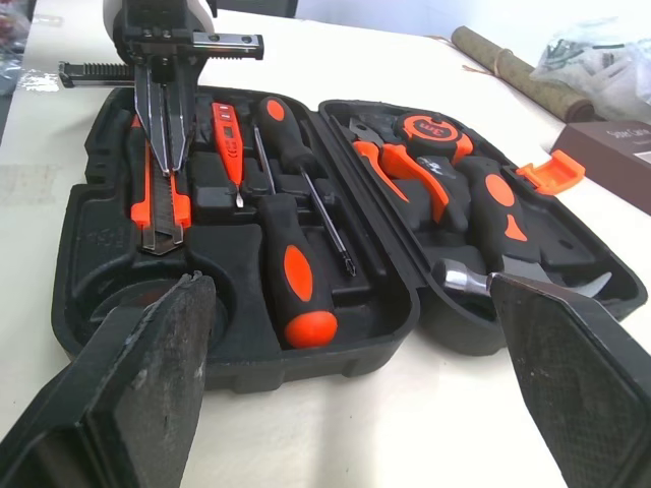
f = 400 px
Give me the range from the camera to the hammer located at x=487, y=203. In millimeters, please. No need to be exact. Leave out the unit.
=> 259
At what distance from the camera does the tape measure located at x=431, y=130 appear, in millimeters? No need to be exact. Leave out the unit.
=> 340
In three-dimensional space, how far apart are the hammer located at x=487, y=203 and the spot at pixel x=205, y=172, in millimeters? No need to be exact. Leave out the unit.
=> 177
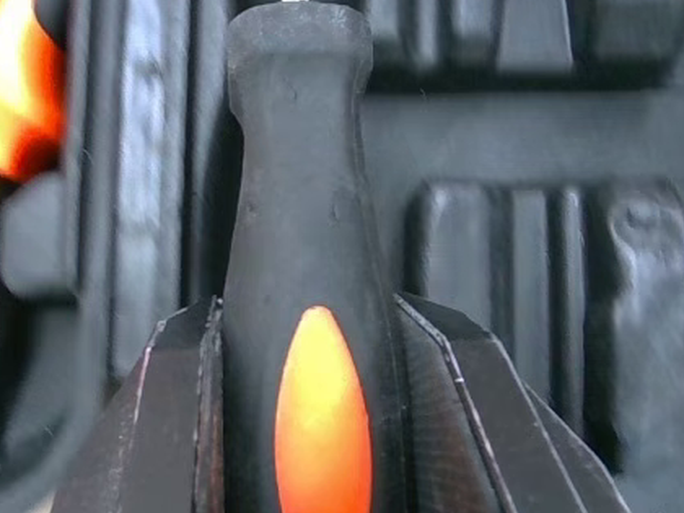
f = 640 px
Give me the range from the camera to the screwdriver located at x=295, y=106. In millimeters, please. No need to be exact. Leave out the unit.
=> 88
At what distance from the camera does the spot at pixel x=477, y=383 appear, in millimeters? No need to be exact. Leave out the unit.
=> 69
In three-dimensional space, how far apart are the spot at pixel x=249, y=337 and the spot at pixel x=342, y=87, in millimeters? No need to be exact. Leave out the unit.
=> 39
